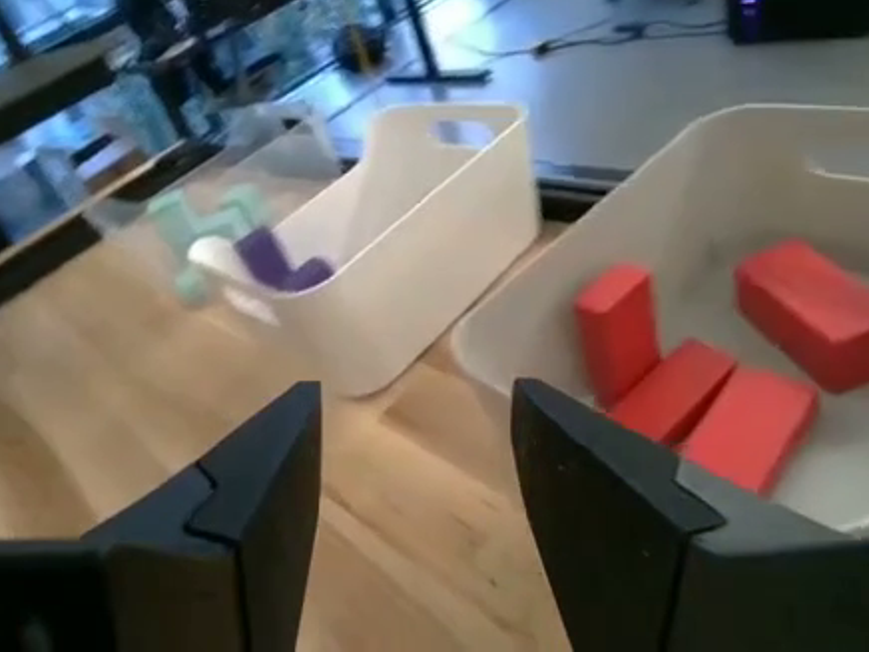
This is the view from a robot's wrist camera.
**Tool tip moves 30 centimeters along its heading. Still short of the red blocks at pixel <730, 365> afterwards?**
no

**In this picture, the red blocks at pixel <730, 365> is left of the gripper or right?**
right

